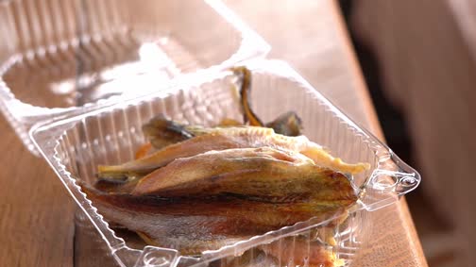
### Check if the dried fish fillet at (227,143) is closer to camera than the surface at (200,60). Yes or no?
yes

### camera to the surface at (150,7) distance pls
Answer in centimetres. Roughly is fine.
62

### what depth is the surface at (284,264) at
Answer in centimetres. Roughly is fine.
41

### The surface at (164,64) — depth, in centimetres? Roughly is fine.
57

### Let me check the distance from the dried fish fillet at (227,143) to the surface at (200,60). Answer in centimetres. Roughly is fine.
14

